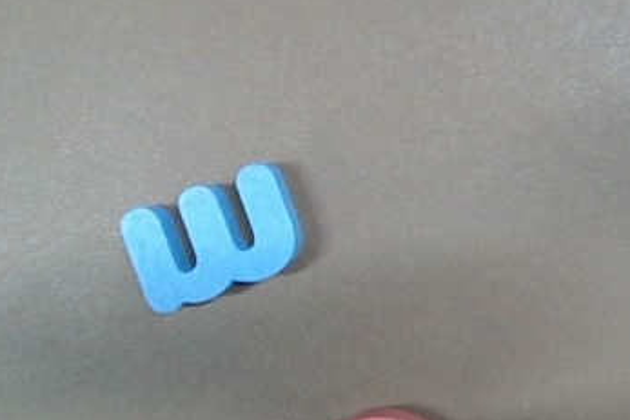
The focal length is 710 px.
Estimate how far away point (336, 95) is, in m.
0.155
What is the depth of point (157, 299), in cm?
15.2
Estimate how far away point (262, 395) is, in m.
0.159
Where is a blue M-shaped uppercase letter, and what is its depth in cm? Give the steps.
Pixel: (173, 282)
Edge pixels: (134, 268), (292, 209)
Span in pixels = sqrt((292 - 134)^2 + (268 - 209)^2) = 169 px
Real span ≈ 3.7 cm
Depth = focal length * real span / span in pixels = 710 * 3.7 / 169 = 15.5 cm
